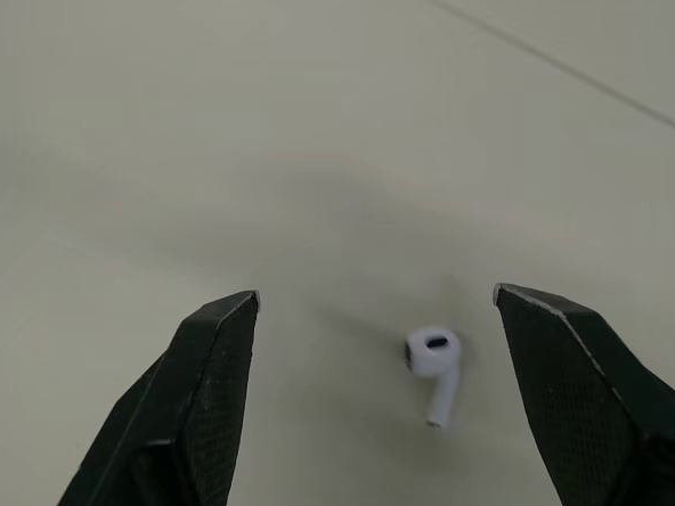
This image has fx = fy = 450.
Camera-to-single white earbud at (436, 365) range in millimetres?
126mm.
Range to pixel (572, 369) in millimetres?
69mm.
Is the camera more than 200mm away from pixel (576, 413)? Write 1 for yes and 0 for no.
0
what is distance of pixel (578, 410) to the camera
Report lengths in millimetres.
67mm.
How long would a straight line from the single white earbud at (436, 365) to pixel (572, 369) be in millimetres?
59mm.
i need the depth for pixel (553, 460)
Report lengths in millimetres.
75mm.
